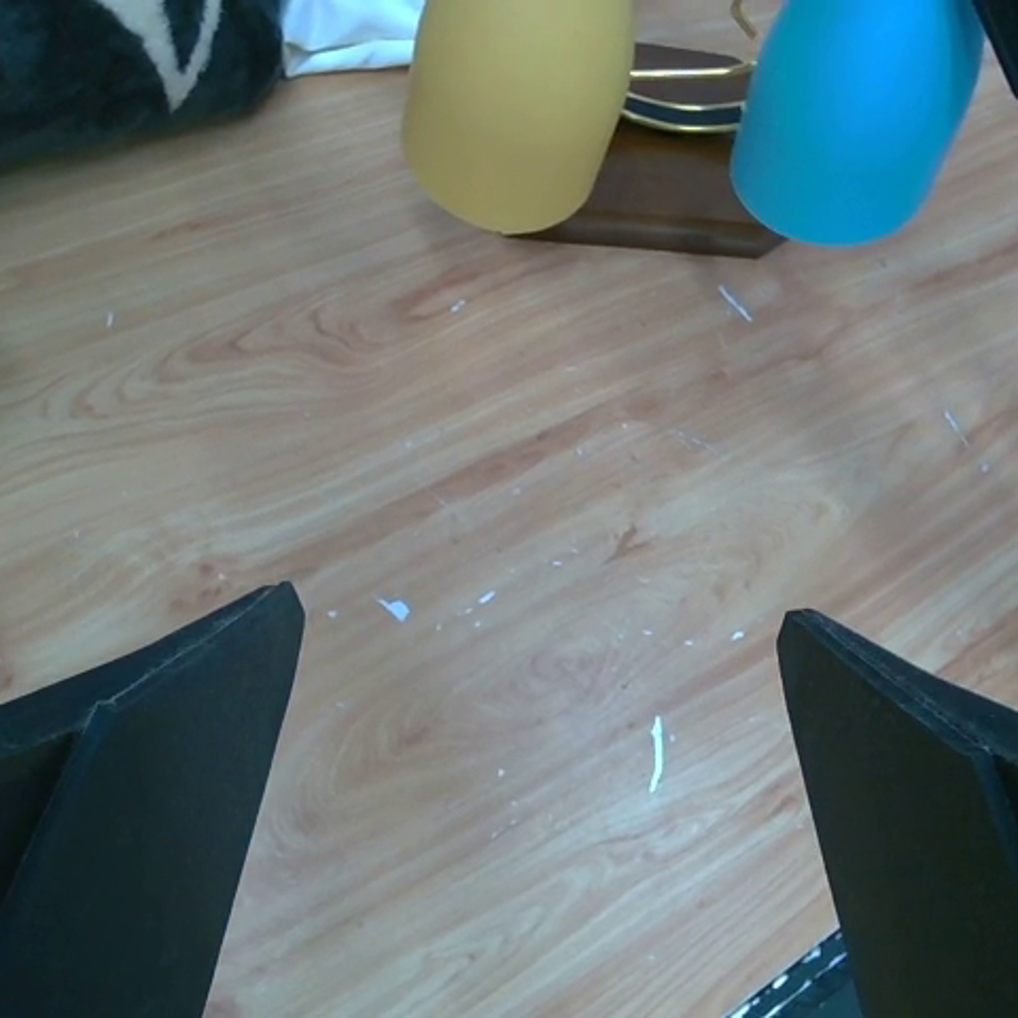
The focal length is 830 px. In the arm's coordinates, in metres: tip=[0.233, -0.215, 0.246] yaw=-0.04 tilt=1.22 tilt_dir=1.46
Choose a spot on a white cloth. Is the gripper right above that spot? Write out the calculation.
White cloth: at (327, 32)
Where the gripper would land: (432, 731)
Gap right in the image ≈ -0.084 m
Gap up in the image ≈ 0.350 m
Image right, in the arm's axes = (cos(yaw), sin(yaw)) = (cos(-0.04), sin(-0.04)) = (0.999, -0.040)
Image up, in the arm's axes = (-sin(yaw), cos(yaw)) = (0.040, 0.999)
Move = gap right × image right + gap up × image up = -0.084 × (0.999, -0.040) + 0.350 × (0.040, 0.999) = (-0.070, 0.353) m
Goal = tip + move = (0.233, -0.215) + (-0.070, 0.353) = (0.163, 0.138) m
Length of the move = √((-0.070)² + 0.353²) = 0.360 m
Lined up (within 0.02 m)? 0.360 ≥ 0.02, so no
